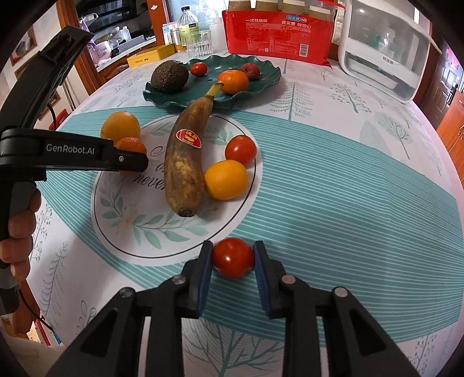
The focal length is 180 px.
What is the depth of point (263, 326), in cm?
9.9
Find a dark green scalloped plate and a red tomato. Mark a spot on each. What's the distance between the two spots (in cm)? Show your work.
Dark green scalloped plate: at (195, 88), depth ≈ 25.2 cm
Red tomato: at (232, 257), depth ≈ 10.5 cm
Difference in the image plane ≈ 23.1 cm
Depth difference = 25.2 - 10.5 = 14.7 cm
Distance = √(difference in the image plane² + depth difference²) = √(23.1² + 14.7²) = 27.4 cm
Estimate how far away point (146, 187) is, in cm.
16.4
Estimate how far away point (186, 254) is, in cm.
13.0
